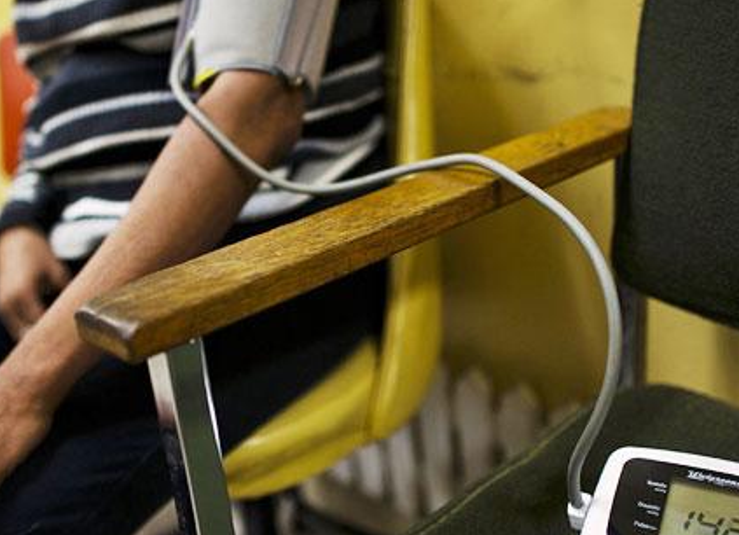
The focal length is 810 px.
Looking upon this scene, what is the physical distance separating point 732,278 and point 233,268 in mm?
427

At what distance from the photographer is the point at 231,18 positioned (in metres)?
0.64

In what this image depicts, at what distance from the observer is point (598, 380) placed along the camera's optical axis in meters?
1.03

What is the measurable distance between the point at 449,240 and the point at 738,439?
0.53 meters

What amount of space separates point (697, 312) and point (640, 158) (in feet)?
0.46

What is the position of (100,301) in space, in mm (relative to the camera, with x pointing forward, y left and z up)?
(441, 150, -19)

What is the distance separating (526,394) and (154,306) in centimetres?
72

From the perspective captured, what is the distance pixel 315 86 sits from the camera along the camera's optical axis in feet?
2.26

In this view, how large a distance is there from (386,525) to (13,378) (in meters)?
0.87

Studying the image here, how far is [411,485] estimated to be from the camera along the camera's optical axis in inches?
47.5

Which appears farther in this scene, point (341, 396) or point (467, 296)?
point (467, 296)

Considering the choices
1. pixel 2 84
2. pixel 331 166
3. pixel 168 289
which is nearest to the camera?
pixel 168 289

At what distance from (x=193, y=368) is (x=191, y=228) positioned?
0.20 meters

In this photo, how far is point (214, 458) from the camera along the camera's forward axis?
48 centimetres

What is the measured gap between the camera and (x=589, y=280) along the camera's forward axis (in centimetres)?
101

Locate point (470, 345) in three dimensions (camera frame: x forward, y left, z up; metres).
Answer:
(1.15, -0.14, -0.11)

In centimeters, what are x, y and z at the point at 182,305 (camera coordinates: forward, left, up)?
(43, 10, -2)

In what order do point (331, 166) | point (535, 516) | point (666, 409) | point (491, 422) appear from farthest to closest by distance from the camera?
point (491, 422)
point (331, 166)
point (666, 409)
point (535, 516)

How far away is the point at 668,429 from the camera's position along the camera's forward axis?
2.14ft

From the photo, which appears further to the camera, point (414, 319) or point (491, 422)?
point (491, 422)

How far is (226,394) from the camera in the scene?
706 mm

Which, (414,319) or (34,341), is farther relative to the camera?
(414,319)

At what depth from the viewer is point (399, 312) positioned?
0.82m
